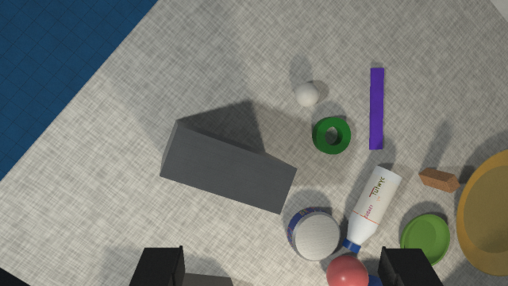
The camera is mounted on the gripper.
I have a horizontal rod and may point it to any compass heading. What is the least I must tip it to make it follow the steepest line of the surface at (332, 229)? 1 degree
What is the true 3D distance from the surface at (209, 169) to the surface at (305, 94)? 9 inches
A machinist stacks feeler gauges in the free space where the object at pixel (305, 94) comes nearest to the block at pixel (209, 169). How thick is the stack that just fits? 4 inches
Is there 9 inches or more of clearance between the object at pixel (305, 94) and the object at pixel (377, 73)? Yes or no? no
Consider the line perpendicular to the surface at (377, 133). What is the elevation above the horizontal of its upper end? 90 degrees
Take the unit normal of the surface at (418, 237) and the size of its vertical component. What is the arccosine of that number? 0 degrees
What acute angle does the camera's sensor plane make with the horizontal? 14 degrees
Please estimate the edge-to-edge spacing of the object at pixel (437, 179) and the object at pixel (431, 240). 2 inches
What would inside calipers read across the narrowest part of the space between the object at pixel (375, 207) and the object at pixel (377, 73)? 1 inch
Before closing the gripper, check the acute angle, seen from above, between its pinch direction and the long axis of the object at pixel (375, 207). 62 degrees
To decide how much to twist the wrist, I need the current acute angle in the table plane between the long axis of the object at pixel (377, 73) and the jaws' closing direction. 89 degrees
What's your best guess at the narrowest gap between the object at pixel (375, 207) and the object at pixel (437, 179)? 2 inches
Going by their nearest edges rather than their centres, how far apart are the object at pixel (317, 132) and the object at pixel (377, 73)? 2 inches
